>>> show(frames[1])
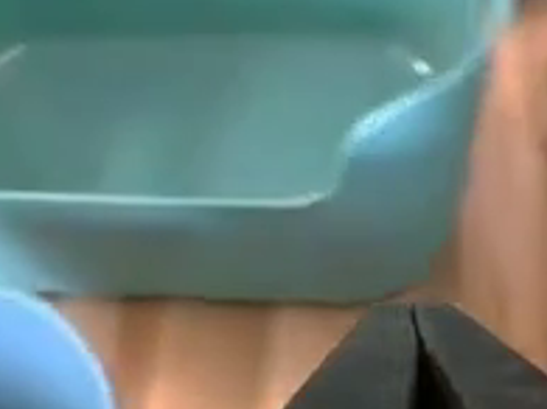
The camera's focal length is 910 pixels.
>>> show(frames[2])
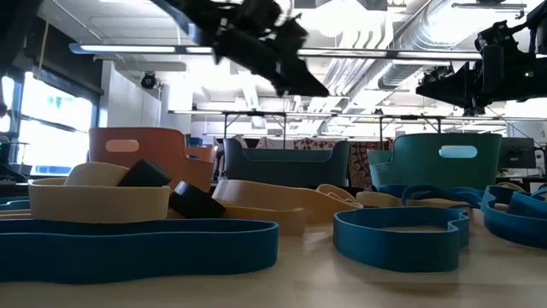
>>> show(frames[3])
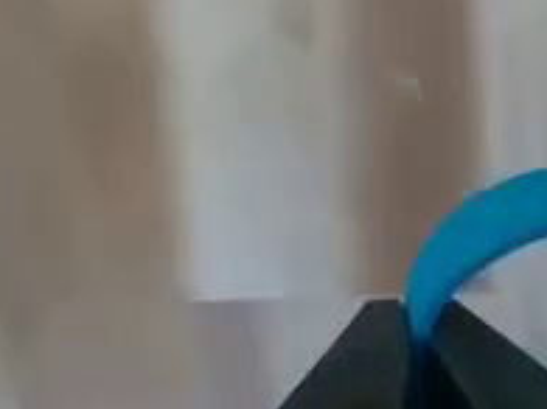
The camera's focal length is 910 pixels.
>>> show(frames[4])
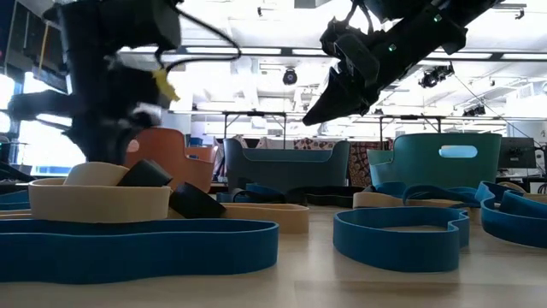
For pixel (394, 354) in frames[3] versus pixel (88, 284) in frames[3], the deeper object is pixel (88, 284) in frames[3].
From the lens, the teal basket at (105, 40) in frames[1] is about 45.7 cm away.
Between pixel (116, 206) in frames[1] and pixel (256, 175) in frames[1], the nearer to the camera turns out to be pixel (116, 206) in frames[1].
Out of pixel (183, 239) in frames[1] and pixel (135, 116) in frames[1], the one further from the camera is pixel (135, 116) in frames[1].
